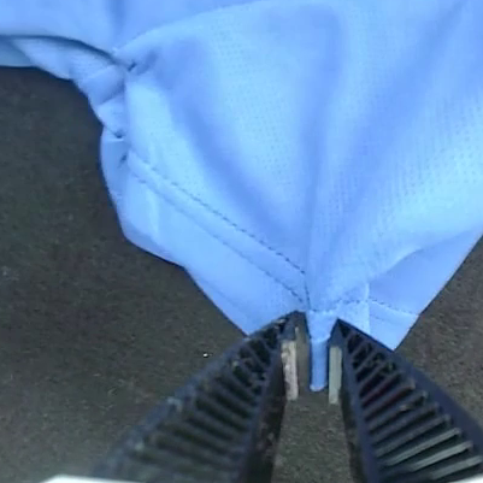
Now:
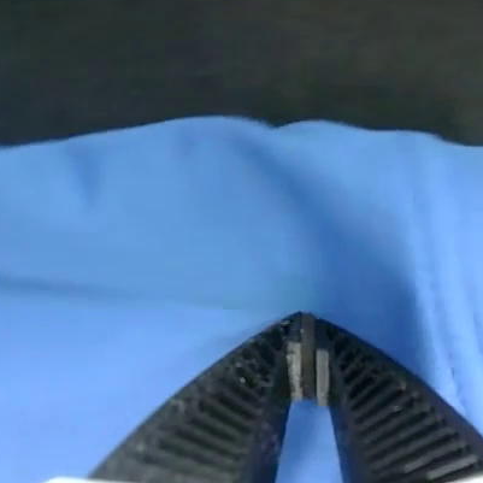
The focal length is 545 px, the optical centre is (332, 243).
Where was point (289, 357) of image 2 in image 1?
moved
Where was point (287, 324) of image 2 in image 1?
moved
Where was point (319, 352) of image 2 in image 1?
moved
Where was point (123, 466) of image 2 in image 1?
on the gripper
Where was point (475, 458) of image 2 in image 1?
on the gripper
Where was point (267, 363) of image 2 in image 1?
on the gripper
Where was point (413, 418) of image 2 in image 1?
on the gripper
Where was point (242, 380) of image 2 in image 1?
on the gripper
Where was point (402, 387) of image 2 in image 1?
on the gripper
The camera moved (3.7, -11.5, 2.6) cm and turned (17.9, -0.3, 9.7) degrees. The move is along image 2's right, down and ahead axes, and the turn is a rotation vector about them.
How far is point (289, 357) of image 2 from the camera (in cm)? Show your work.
In image 1: it moved, so can't triangulate
Estimated depth ~ 11.9 cm
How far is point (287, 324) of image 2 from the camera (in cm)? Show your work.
In image 1: it moved, so can't triangulate
Estimated depth ~ 12.8 cm
